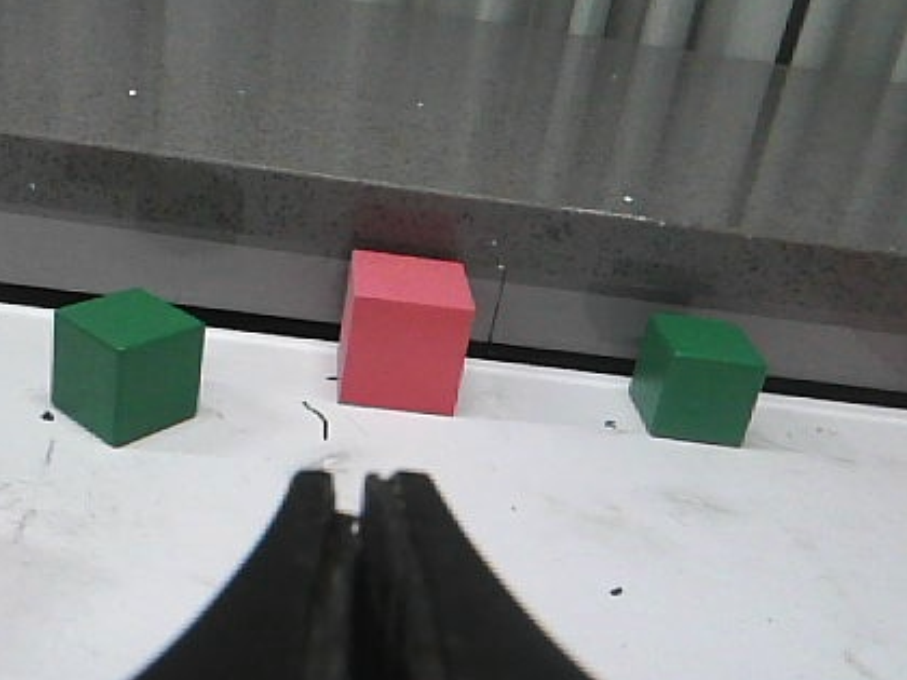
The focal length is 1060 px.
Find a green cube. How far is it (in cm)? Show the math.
Pixel: (128, 352)
Opposite edges: (124, 444), (131, 290)
Size in pixels = √((131 − 124)² + (444 − 290)²) = 154 px
Actual size ≈ 7.1 cm
Depth = focal length × actual size ÷ size in pixels = 1060 × 7.1 ÷ 154 = 48.9 cm
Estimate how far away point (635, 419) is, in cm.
55.6
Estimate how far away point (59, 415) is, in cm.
47.8
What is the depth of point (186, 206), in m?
0.56
